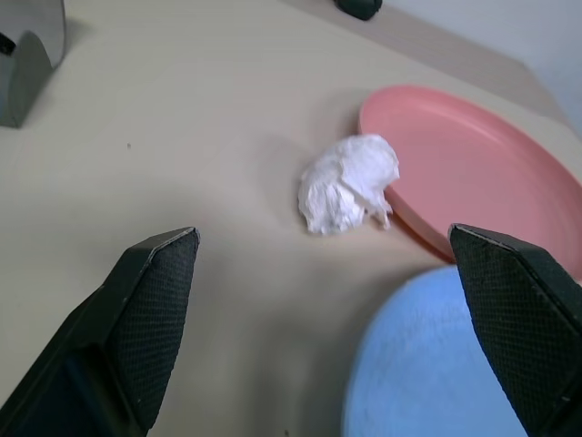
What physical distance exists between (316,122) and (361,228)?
0.10m

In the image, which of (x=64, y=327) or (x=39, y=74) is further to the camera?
(x=39, y=74)

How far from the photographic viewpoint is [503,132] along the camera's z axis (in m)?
0.34

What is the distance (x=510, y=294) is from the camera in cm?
7.3

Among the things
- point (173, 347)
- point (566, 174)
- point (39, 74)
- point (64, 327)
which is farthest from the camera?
point (566, 174)

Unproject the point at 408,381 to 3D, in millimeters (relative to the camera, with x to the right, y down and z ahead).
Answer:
(50, 70, 151)

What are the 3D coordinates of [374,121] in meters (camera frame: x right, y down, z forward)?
(0.064, -0.072, 0.273)

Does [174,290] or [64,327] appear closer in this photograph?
[64,327]

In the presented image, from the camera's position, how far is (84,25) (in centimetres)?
26.5

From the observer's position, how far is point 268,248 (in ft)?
0.62

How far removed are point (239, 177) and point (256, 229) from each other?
0.130 feet

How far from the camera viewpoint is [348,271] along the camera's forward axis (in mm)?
195

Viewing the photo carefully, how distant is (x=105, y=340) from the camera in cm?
5.6

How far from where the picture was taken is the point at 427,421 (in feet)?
0.47

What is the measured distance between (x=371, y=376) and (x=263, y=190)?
118mm

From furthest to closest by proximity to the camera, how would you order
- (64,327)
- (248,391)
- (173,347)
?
1. (248,391)
2. (173,347)
3. (64,327)

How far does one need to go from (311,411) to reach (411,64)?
1.371 feet

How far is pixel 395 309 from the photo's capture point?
15.9cm

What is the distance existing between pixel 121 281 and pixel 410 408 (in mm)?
129

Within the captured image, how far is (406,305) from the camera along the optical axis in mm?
162

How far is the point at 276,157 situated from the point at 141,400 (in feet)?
0.62

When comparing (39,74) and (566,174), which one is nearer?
(39,74)

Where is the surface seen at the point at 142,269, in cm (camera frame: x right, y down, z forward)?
(-2.8, 1.0, 6.9)
